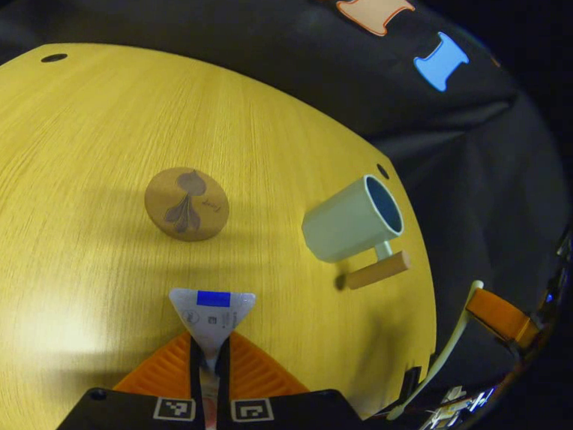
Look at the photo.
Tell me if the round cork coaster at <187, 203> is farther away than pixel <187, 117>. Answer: No.
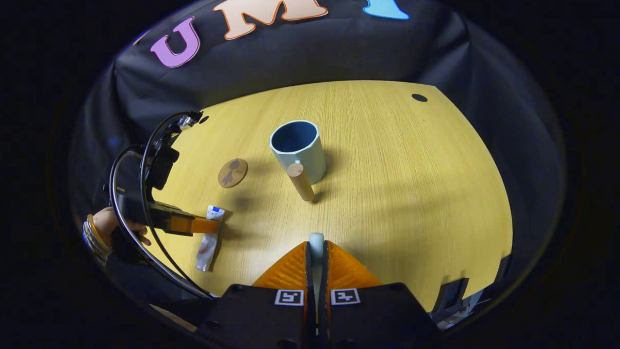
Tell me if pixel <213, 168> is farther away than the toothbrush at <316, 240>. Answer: Yes.
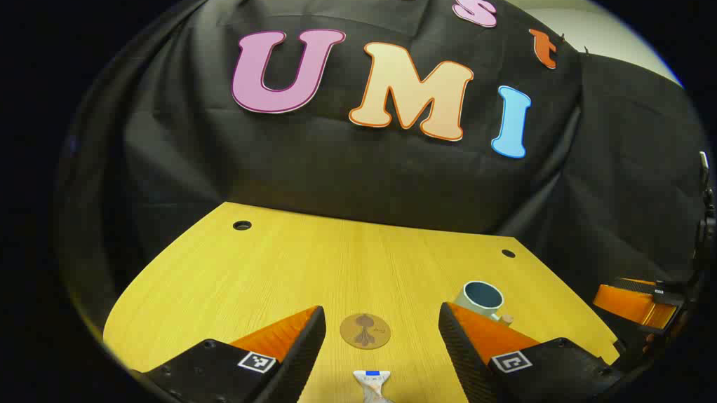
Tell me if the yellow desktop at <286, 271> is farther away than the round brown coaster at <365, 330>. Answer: Yes.
